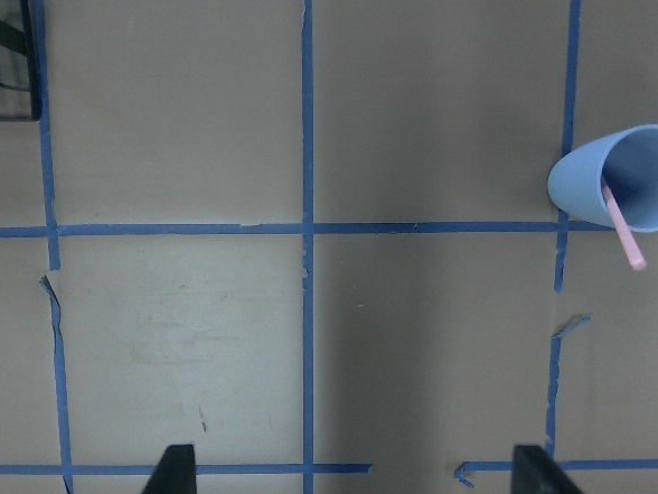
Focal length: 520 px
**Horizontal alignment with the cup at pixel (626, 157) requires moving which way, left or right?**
Right.

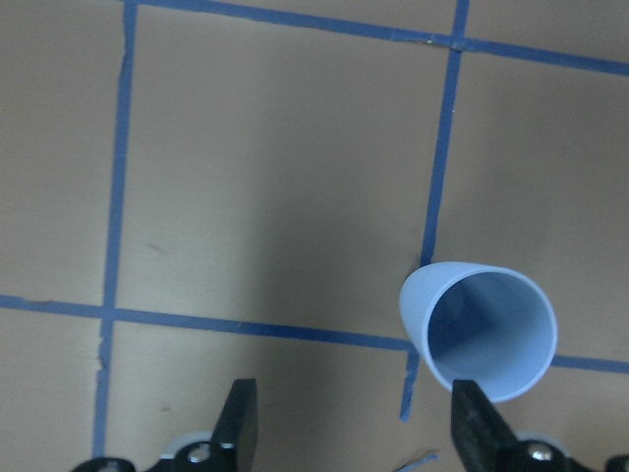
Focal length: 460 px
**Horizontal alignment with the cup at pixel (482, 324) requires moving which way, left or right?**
Right.

